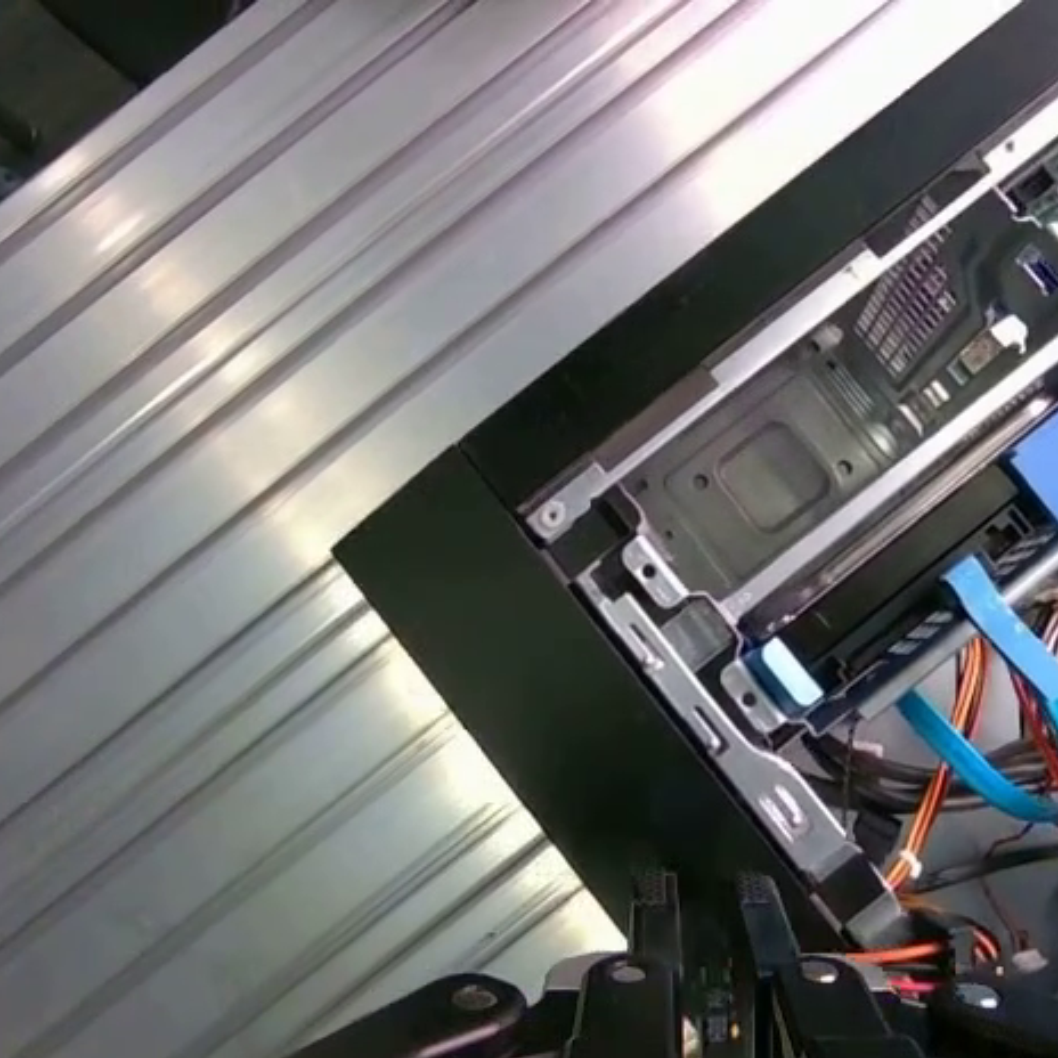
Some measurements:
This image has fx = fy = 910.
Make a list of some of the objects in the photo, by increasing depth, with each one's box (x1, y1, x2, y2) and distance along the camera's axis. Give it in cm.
orange wire: [887, 636, 987, 889]; 28.2 cm
black cable: [805, 739, 1047, 814]; 29.1 cm

